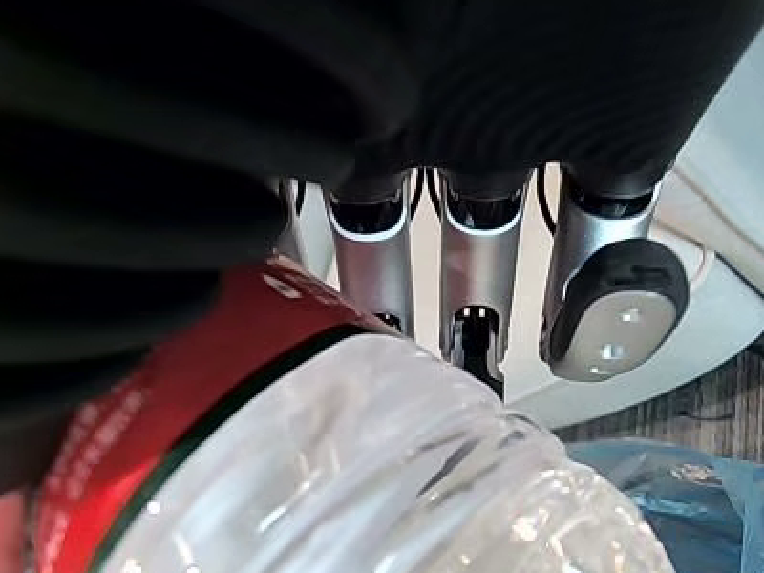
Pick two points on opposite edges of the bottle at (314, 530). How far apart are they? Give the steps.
Actual size ~ 9.0 cm
Endpoints: (37, 530), (650, 530)
Size in the image = 650 - 37 = 613 px
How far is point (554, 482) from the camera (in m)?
0.085
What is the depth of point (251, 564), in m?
0.071
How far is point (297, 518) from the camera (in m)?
0.074
